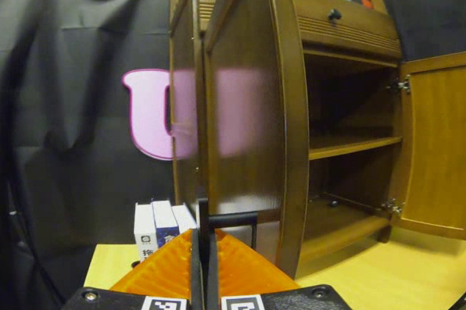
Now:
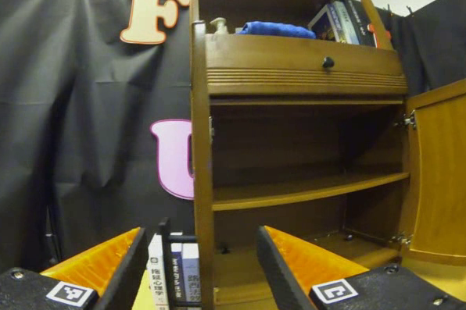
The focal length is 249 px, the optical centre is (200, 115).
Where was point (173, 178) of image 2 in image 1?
[149, 136]
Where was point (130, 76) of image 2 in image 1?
[101, 21]
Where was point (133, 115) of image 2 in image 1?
[103, 64]
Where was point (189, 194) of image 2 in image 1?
[167, 154]
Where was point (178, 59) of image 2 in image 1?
[155, 6]
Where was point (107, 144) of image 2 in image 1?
[74, 99]
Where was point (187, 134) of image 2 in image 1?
[164, 86]
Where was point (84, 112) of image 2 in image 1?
[47, 63]
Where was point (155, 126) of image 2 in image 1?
[128, 77]
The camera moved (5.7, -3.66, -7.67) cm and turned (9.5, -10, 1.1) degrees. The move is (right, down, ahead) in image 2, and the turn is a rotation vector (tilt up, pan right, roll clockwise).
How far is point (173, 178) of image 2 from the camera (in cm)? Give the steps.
Match in image 1: (149, 136)
Lens distortion: too large to triangulate
Estimated depth: about 72.7 cm
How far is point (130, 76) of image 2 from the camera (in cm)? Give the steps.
Match in image 1: (101, 21)
Lens distortion: too large to triangulate
Estimated depth: about 73.2 cm
